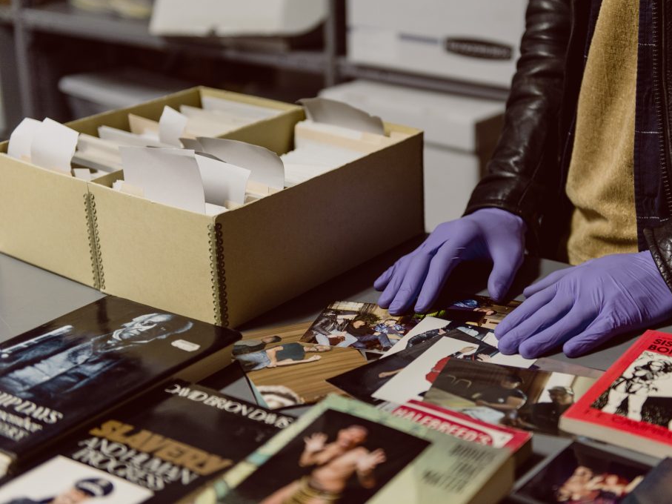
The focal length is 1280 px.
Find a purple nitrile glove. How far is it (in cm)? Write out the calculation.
Location: (588, 307)
Edges: (496, 336), (662, 281)
Size in the image = √((662 - 496)² + (336 - 281)²) = 175 px
Actual size ≈ 17.6 cm
Distance = focal length × actual size / size in the image = 1280 × 17.6 / 175 = 128.7 cm
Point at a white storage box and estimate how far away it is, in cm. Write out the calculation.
Location: (442, 136)
Edges: (356, 81), (478, 178)
Size in the image = √((478 - 356)² + (178 - 81)²) = 156 px
Actual size ≈ 26.7 cm
Distance = focal length × actual size / size in the image = 1280 × 26.7 / 156 = 219.1 cm
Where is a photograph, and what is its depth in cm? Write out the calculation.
Location: (507, 394)
Edges: (432, 386), (579, 397)
Size in the image = √((579 - 432)² + (397 - 386)²) = 147 px
Actual size ≈ 13.3 cm
Distance = focal length × actual size / size in the image = 1280 × 13.3 / 147 = 115.8 cm
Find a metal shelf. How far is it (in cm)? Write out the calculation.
Location: (419, 81)
Edges: (338, 67), (507, 95)
Size in the image = √((507 - 338)² + (95 - 67)²) = 171 px
Actual size ≈ 31.1 cm
Distance = focal length × actual size / size in the image = 1280 × 31.1 / 171 = 232.8 cm
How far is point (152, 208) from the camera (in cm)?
126.8
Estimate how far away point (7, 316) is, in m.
1.329
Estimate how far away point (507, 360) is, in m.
1.231
